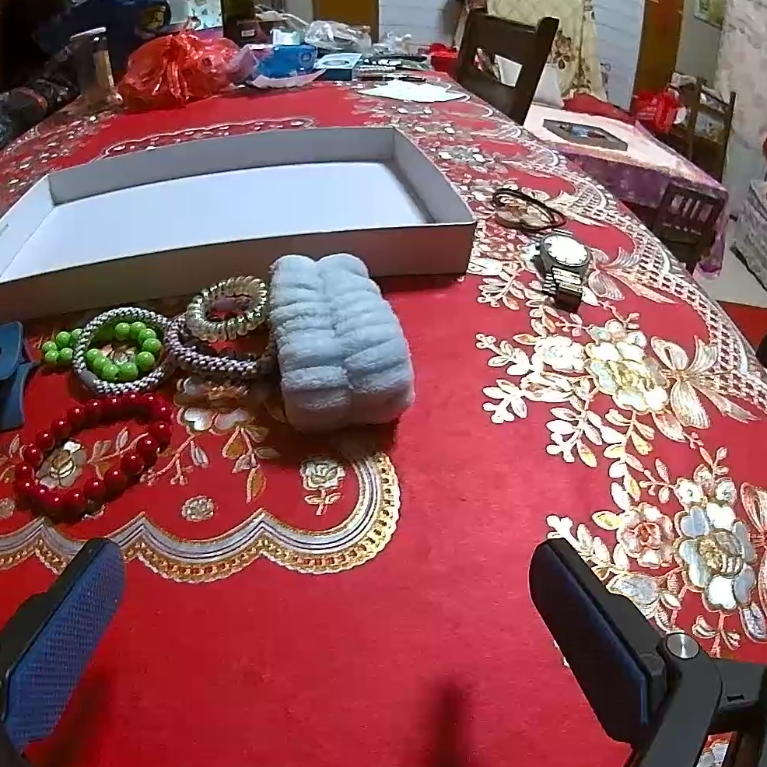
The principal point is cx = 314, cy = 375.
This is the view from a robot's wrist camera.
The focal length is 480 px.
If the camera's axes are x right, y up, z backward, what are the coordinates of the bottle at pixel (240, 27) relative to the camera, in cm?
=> (-17.2, 82.4, -79.1)
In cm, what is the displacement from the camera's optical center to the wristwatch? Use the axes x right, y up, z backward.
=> (15.3, 9.3, -26.3)
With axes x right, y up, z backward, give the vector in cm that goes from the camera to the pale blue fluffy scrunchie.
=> (0.9, 1.7, -17.4)
